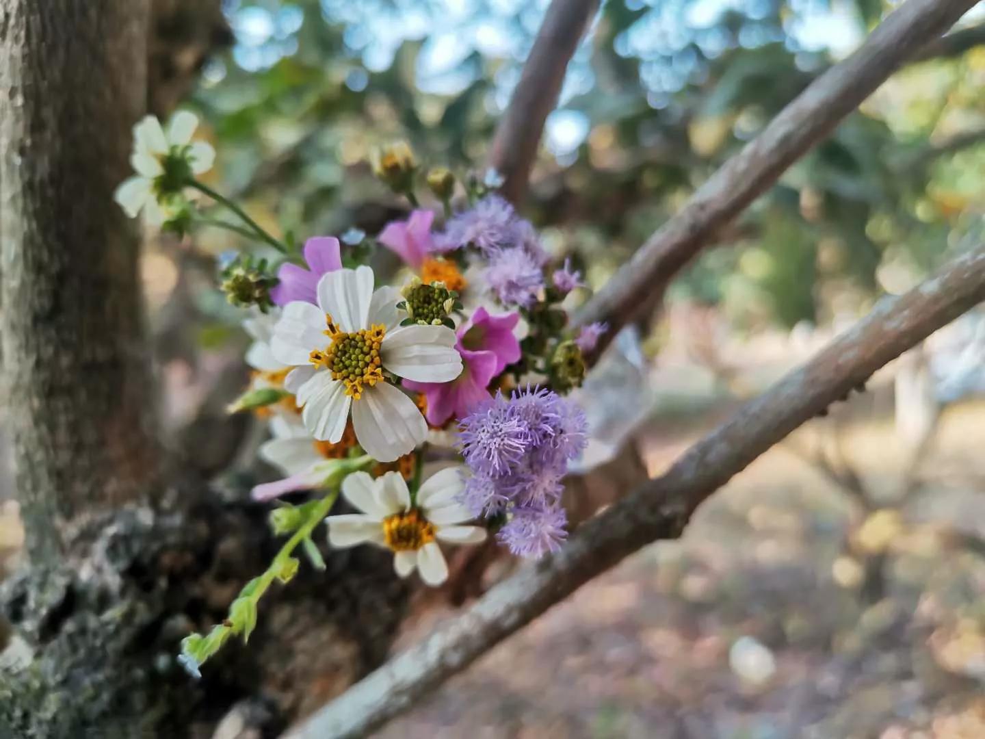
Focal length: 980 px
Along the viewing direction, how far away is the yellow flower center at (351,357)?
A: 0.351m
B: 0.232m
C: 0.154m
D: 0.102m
C
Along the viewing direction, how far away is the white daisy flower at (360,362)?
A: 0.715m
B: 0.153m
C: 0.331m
B
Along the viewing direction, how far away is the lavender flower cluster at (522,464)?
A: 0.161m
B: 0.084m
A
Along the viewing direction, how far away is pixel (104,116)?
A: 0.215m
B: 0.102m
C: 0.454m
A
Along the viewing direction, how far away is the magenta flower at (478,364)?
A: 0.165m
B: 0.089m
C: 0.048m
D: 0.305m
A
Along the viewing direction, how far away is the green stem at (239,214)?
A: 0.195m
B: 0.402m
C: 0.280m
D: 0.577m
A
